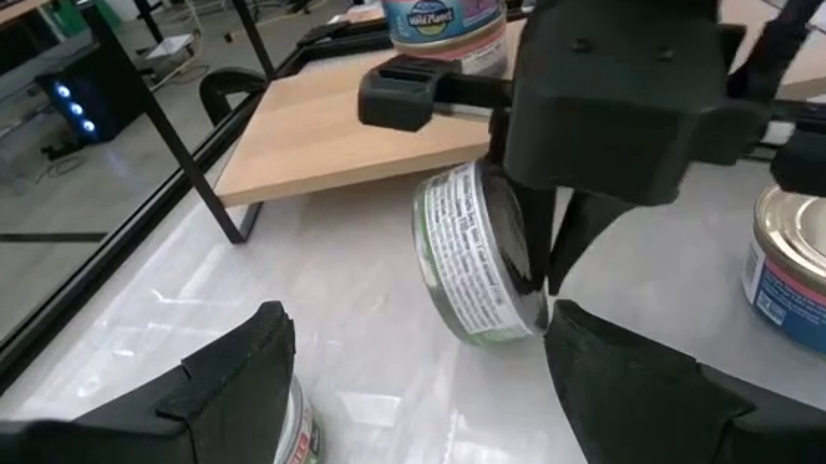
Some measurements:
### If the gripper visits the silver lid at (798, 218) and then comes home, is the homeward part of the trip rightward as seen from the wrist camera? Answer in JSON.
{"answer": "no"}

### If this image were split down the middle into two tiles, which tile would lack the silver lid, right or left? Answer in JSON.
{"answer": "left"}

